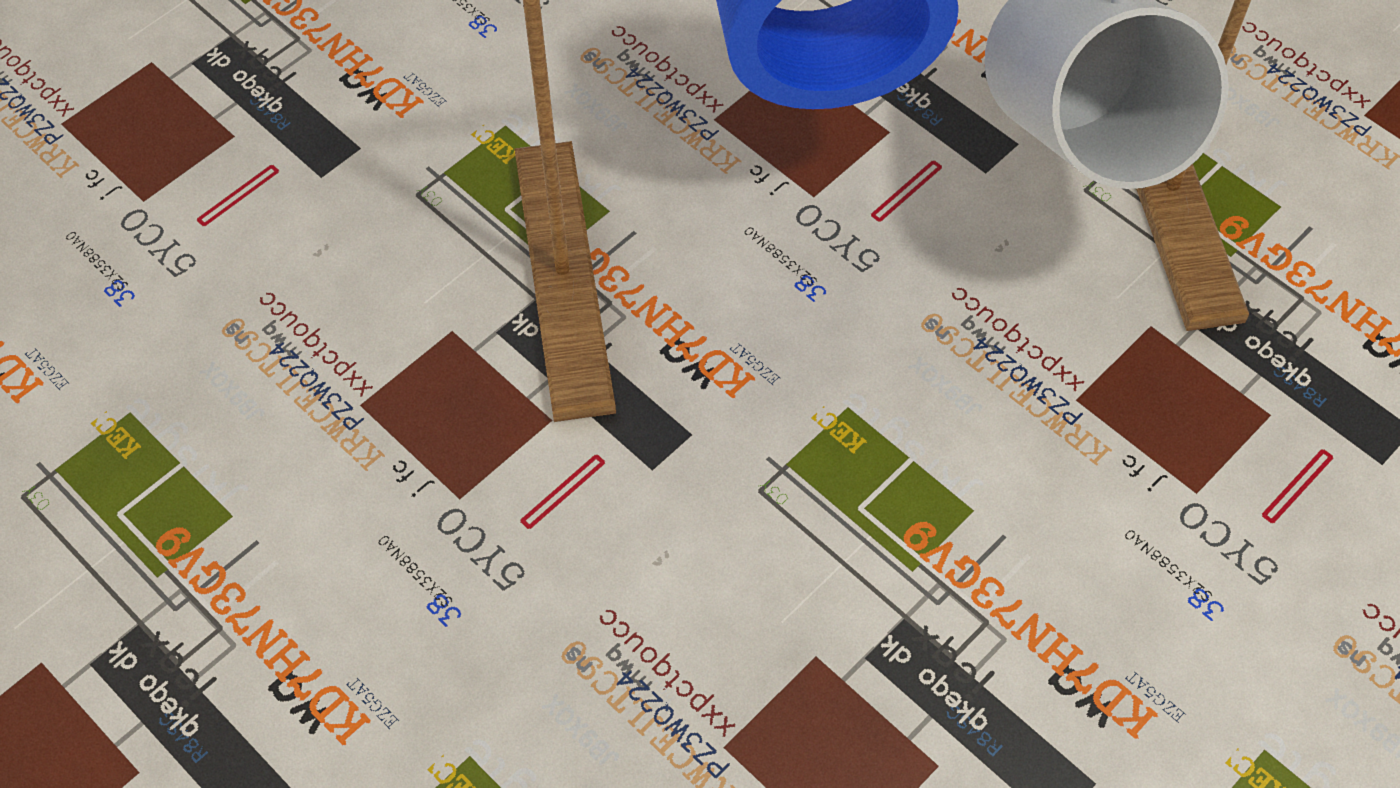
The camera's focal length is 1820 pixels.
<question>Where along the depth axis is the surface at (1253, 621), counting from the camera?
A. 82.0 cm B. 122.2 cm</question>
<answer>A.</answer>
<question>Where along the depth axis is the surface at (535, 178), counting from the camera?
A. 52.3 cm B. 165.0 cm C. 92.9 cm D. 29.4 cm</question>
<answer>C.</answer>
<question>Where along the depth axis is the surface at (1212, 293), counting from the camera?
A. 89.4 cm B. 59.6 cm</question>
<answer>A.</answer>
<question>Where along the depth axis is the surface at (455, 786), counting from the camera?
A. 78.2 cm B. 39.8 cm</question>
<answer>A.</answer>
<question>Where along the depth axis is the surface at (1193, 6), counting from the camera?
A. 100.3 cm B. 59.4 cm C. 169.3 cm</question>
<answer>A.</answer>
<question>Where along the depth axis is the surface at (1079, 157), counting from the camera?
A. 80.1 cm B. 48.5 cm C. 17.7 cm D. 29.3 cm</question>
<answer>A.</answer>
<question>Give me the range from the camera to the surface at (1268, 442).
A. 57.6 cm B. 86.6 cm</question>
<answer>B.</answer>
